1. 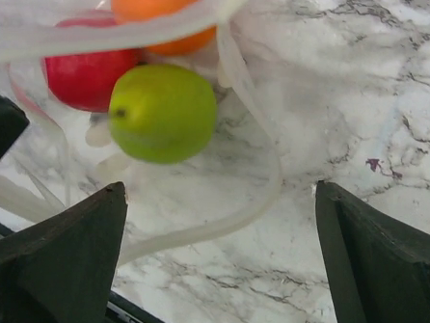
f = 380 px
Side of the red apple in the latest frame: left.
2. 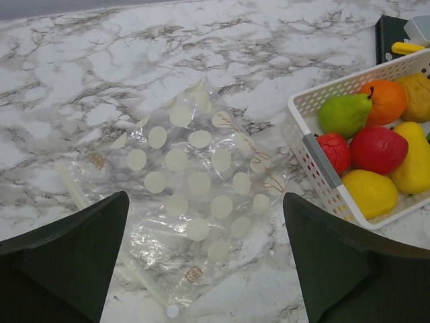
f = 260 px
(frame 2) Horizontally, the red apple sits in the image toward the right.
